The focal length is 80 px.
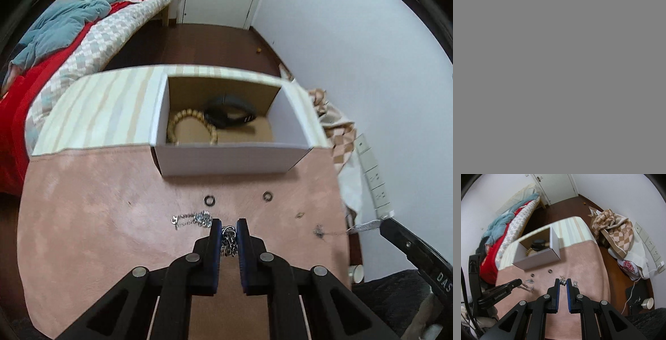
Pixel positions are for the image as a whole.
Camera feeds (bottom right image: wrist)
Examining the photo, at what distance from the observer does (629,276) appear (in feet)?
1.546

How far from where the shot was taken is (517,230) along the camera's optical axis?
2.192 ft

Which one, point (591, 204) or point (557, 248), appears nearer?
point (557, 248)

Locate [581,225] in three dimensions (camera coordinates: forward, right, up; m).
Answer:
(0.327, 0.086, 0.164)

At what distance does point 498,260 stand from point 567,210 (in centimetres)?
147.7

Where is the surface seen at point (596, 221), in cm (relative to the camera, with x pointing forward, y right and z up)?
(55.7, 28.6, 33.0)

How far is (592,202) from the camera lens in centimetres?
117.2

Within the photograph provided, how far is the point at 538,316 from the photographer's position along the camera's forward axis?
4.6 centimetres

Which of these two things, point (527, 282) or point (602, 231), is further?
point (602, 231)

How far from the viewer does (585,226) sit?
31.8 cm

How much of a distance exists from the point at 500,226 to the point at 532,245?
74.2cm

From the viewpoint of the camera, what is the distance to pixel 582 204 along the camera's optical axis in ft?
4.367

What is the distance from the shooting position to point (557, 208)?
1.586 metres

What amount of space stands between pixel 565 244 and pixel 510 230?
0.706 m

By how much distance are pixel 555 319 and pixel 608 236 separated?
2.053ft

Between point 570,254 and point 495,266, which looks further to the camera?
point 495,266

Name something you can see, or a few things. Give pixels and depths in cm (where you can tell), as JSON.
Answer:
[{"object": "wall socket strip", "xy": [650, 245]}, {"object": "white cup", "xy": [647, 303]}, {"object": "small silver ring", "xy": [563, 282]}, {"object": "checked blanket", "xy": [614, 227], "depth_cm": 53.6}, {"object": "bed", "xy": [512, 225], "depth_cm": 69.7}, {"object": "chain", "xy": [526, 287]}]

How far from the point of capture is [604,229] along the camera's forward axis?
0.546 metres
